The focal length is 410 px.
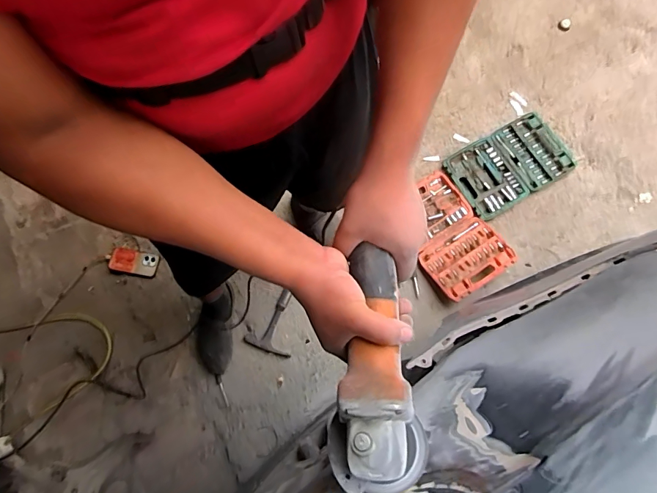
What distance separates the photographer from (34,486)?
111.1 cm

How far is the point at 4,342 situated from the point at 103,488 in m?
0.544

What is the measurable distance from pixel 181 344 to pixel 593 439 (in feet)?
3.896

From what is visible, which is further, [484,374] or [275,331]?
[275,331]

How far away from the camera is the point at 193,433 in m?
1.211

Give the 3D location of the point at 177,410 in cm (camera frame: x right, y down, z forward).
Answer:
(-44.8, 48.8, 121.9)

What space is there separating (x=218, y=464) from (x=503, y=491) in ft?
3.448

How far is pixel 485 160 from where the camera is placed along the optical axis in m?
1.363

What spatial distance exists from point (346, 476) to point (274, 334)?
86.6 cm

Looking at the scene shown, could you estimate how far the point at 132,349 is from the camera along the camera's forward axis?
1.289 metres

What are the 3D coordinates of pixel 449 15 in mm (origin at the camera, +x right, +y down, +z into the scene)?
(105, -201, 352)

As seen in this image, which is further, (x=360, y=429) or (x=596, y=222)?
(x=596, y=222)

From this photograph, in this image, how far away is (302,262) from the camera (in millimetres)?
400

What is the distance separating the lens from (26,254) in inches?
52.42

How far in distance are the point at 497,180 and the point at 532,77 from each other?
45.3cm

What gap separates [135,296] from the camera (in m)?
1.317

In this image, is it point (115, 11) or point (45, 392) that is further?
point (45, 392)

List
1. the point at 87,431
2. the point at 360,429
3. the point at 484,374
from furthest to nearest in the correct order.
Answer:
the point at 87,431 > the point at 484,374 > the point at 360,429

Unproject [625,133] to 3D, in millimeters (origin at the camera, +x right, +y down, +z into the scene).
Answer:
(1019, -388, 1377)

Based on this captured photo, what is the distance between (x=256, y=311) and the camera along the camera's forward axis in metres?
1.302

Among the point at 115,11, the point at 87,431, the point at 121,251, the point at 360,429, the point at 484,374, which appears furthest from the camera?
the point at 121,251

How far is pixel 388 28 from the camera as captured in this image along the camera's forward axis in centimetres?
37.4

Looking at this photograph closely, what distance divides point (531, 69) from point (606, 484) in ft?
5.000
